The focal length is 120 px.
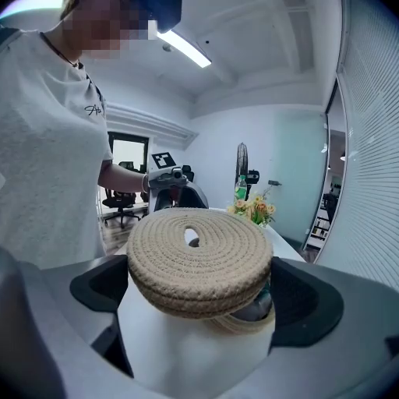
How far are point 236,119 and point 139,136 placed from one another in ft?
7.260

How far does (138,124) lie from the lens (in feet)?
7.071

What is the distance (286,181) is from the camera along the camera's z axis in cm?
173.2

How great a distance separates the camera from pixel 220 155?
2508 mm

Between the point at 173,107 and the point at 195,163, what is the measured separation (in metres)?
1.546

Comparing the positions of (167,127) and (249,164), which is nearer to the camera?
(249,164)

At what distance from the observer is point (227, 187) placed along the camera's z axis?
8.133 feet

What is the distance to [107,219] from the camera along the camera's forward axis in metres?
1.882

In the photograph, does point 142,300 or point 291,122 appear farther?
point 291,122

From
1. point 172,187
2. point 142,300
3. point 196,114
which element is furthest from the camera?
point 196,114

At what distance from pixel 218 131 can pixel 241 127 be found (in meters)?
0.556

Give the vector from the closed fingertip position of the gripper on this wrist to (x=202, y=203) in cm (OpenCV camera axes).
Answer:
(1.7, -4.4, 17.2)

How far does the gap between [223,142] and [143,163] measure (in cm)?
198.0

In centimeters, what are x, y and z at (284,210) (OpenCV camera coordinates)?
(147.0, 17.9, 180.4)

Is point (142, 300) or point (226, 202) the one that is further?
point (226, 202)

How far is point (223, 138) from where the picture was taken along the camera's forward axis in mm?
2406

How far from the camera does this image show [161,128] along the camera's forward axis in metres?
2.503

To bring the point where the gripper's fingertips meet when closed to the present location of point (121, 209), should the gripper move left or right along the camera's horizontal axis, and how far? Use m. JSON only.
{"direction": "left", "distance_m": 1.435}

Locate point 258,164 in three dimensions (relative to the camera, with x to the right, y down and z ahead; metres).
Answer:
(1.086, -0.642, 2.013)

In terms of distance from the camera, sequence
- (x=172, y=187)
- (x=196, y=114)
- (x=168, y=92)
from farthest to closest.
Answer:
(x=196, y=114)
(x=168, y=92)
(x=172, y=187)

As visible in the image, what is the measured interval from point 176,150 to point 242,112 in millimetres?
1884

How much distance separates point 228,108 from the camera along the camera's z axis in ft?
7.246

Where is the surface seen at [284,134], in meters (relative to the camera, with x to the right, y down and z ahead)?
(1.443, -1.112, 1.624)

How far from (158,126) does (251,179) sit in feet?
7.584

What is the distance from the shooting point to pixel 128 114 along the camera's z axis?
5.690 ft

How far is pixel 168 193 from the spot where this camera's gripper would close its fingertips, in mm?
209

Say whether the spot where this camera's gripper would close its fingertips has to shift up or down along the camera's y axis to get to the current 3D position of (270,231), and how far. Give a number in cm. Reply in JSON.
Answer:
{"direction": "down", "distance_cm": 10.7}
